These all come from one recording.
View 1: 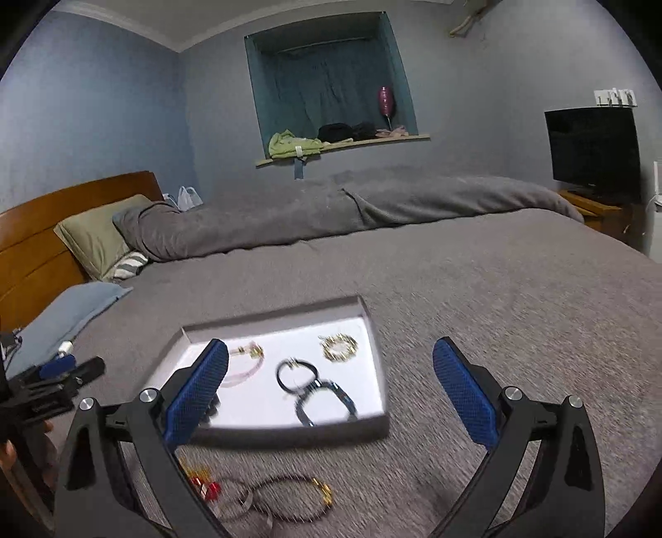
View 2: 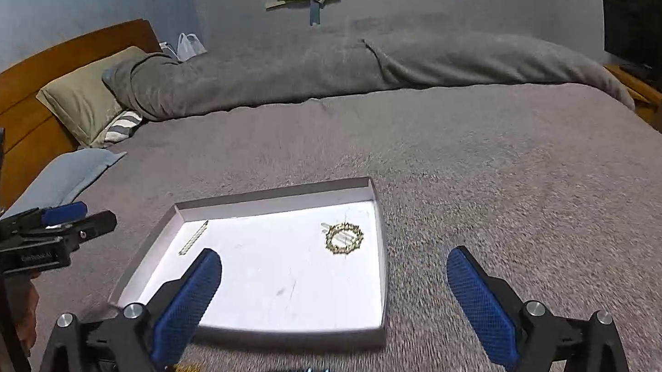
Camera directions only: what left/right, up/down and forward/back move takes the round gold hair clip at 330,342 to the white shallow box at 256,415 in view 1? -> 2.9 inches to the left, then 2.3 inches down, then 3.4 inches back
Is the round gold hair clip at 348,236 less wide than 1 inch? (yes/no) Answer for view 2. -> no
